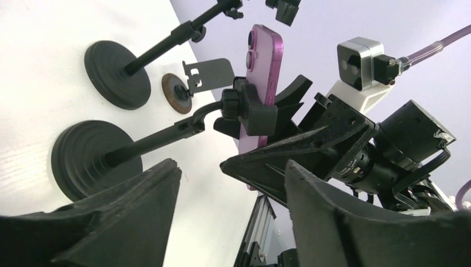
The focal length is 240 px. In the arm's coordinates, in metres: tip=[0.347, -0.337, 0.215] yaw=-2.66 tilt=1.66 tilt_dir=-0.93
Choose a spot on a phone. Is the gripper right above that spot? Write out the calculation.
Phone: pixel (264, 57)
Where the gripper would land: (39, 238)
Gap right in the picture ≈ -0.022 m, ignoring height (the point only appears right of the landing spot because of the viewpoint)
Gap up in the picture ≈ 0.072 m
Picture right, in the arm's axes = (cos(yaw), sin(yaw)) = (cos(-2.66), sin(-2.66)) = (-0.886, -0.463)
Picture up, in the arm's axes = (-sin(yaw), cos(yaw)) = (0.463, -0.886)
Move = gap right × picture right + gap up × picture up = -0.022 × (-0.886, -0.463) + 0.072 × (0.463, -0.886) = (0.053, -0.054) m
New position = tip + move = (0.347, -0.337) + (0.053, -0.054) = (0.400, -0.391) m
Distance to move = √(0.053² + (-0.054)²) = 0.076 m
Lined up (within 0.02 m)? 0.076 ≥ 0.02, so no
